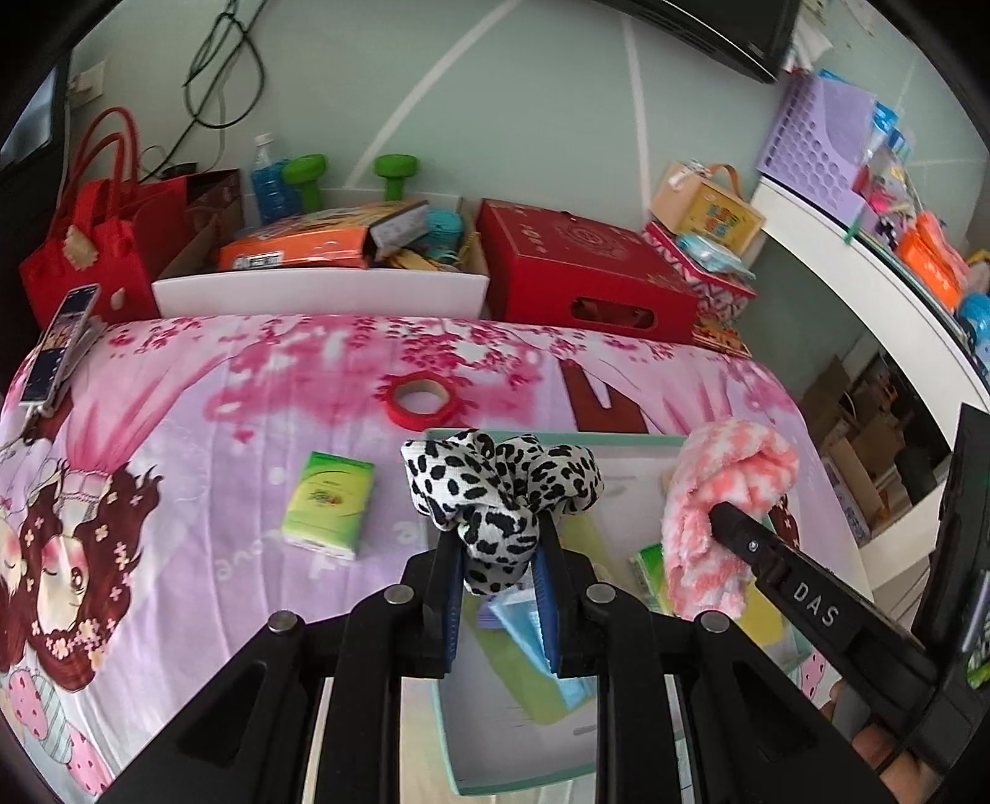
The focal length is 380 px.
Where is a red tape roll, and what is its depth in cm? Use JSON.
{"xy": [421, 381], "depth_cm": 31.0}
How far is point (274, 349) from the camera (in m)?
0.306
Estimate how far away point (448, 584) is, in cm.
8.3
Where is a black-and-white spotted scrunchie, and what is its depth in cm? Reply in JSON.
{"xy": [472, 484], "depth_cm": 10.6}
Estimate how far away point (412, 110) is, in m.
0.443
